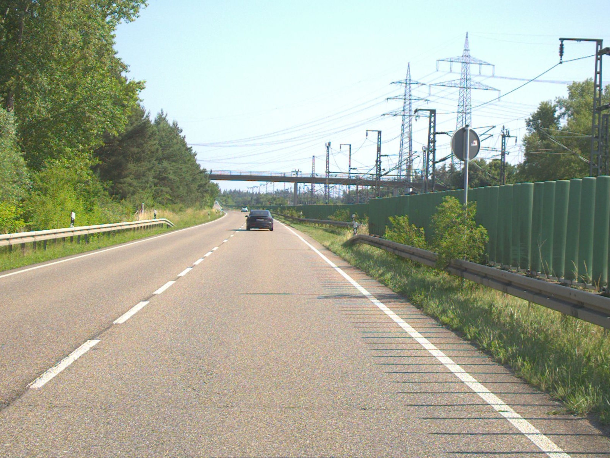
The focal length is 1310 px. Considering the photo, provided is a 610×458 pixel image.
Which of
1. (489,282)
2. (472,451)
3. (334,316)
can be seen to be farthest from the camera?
(489,282)

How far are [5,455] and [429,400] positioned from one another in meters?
3.88

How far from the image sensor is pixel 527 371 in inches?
490

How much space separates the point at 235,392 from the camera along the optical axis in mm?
10863

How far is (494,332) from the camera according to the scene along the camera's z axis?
1522 centimetres

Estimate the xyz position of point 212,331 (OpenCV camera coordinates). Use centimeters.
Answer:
(-113, 125, 1595)

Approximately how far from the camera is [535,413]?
32.7ft

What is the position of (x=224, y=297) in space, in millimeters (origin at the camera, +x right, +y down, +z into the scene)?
(-1359, 1154, 22087)

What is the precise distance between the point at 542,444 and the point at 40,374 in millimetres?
5062

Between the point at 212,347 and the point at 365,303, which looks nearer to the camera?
the point at 212,347

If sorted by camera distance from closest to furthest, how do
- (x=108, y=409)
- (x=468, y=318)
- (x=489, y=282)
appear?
1. (x=108, y=409)
2. (x=468, y=318)
3. (x=489, y=282)

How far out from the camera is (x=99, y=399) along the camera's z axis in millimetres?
10307

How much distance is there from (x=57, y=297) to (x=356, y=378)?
10575 mm

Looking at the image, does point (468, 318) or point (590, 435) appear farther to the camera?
point (468, 318)

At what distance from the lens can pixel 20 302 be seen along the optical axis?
797 inches

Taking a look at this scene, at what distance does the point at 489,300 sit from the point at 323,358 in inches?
264

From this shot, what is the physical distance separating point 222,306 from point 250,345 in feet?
18.7

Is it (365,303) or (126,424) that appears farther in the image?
(365,303)

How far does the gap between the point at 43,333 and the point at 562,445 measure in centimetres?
845

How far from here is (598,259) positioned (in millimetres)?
14797

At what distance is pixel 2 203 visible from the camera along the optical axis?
138ft

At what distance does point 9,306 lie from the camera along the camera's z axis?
19.4m

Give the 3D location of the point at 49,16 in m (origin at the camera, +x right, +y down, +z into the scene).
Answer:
(-13.24, -10.91, 67.52)
